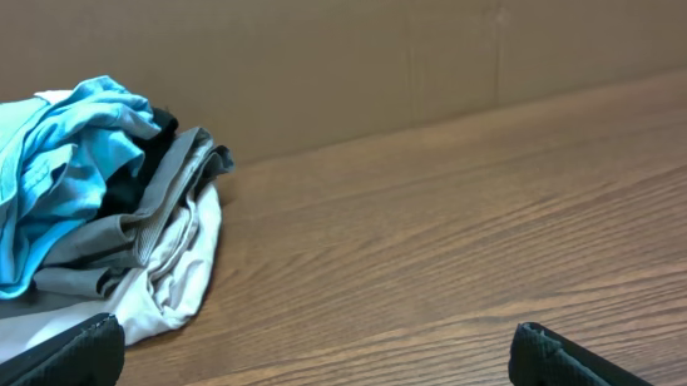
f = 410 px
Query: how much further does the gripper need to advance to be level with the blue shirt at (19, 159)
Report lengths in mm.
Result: Approximately 195 mm.
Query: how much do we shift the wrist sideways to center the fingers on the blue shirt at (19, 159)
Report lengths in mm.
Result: 212 mm left.
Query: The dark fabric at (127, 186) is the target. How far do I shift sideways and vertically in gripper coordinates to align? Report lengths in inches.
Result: 6.8 in left / 3.2 in down.
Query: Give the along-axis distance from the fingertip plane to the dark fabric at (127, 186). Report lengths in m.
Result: Approximately 0.256 m.
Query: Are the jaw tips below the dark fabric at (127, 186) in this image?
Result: Yes.
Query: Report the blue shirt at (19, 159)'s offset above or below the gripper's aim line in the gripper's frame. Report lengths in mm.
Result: 31 mm down.
